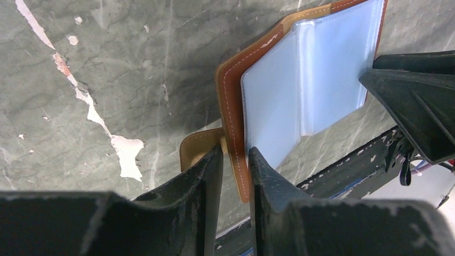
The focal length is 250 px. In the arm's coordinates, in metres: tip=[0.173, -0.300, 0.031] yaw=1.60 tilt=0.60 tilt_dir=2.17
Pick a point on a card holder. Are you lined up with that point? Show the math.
Card holder: at (313, 78)
Spot straight below the gripper: (234, 149)
Offset right in the image ≈ 0.070 m
Offset up in the image ≈ 0.026 m
Image right, in the arm's axes = (cos(yaw), sin(yaw)) = (cos(1.60), sin(1.60)) = (-0.029, 1.000)
Image up, in the arm's axes = (-sin(yaw), cos(yaw)) = (-1.000, -0.029)
Move = offset right * image right + offset up * image up = 0.070 * (-0.029, 1.000) + 0.026 * (-1.000, -0.029) = (-0.028, 0.069) m
New position = tip + move = (0.173, -0.300) + (-0.028, 0.069) = (0.145, -0.231) m
Length of the move = sqrt((-0.028)^2 + 0.069^2) = 0.074 m
Lined up (within 0.02 m)? 0.074 >= 0.02, so no
